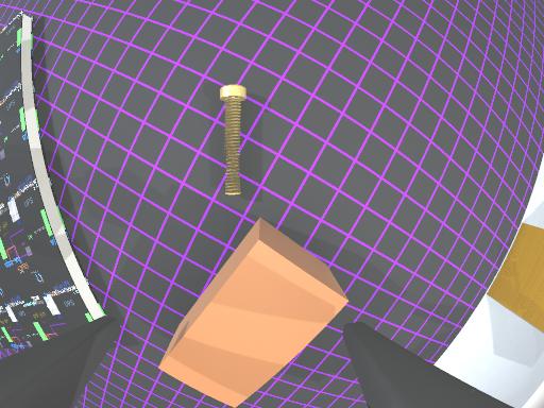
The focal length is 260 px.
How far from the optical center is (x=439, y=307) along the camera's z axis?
0.15 meters

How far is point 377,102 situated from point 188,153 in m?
0.10

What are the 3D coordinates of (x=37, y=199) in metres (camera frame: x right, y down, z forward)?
(-0.139, -0.003, 0.113)

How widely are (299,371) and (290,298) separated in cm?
9.2

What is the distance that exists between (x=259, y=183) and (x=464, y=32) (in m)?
0.18

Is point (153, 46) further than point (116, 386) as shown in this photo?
No

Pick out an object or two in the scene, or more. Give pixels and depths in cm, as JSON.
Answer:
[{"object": "bolt", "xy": [233, 134], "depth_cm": 11.8}, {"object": "block", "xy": [253, 317], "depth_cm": 9.8}]

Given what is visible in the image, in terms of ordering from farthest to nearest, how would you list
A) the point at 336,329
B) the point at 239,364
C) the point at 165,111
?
the point at 336,329 → the point at 165,111 → the point at 239,364

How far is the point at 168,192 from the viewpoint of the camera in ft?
0.42

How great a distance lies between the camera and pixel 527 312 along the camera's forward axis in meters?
0.85

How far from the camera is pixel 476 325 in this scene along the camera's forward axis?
4.051 feet

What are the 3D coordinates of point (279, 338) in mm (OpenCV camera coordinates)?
(3, 56, 100)

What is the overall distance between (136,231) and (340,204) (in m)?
0.11

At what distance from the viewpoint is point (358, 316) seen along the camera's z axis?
14.4 centimetres

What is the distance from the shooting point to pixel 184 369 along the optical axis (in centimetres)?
10.1

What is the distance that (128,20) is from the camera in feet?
0.37

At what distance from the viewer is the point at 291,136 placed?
0.13 meters
